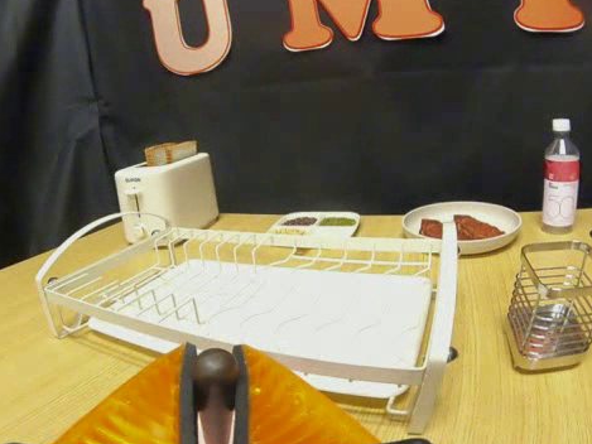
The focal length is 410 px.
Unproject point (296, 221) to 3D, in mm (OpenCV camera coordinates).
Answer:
(1, -1, 763)

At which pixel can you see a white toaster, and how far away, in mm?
(164, 194), 649 mm

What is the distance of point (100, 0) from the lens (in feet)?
3.104

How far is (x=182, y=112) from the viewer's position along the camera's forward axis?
972 mm

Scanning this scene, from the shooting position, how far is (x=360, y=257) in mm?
563

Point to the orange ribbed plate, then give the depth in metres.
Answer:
(130, 425), 0.089 metres

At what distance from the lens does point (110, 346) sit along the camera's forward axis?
0.373 m

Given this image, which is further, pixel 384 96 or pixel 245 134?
pixel 245 134

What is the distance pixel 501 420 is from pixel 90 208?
109.9 centimetres

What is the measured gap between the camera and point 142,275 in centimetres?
53.9

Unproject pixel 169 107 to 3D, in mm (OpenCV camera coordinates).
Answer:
(-317, -334, 980)

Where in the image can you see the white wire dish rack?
(275,302)

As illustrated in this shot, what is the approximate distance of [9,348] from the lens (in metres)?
0.355

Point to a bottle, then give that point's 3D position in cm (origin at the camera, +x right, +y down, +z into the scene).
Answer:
(561, 178), at (39.7, -5.7, 51.6)

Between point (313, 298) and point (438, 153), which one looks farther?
point (438, 153)

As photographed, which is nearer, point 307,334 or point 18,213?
point 307,334

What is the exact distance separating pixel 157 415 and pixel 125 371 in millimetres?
279

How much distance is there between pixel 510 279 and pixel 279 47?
2.258 ft

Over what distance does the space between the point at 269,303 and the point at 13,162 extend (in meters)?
0.842

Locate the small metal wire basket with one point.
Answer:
[559, 303]

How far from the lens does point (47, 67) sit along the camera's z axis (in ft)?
2.964

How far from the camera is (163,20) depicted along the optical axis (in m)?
0.897
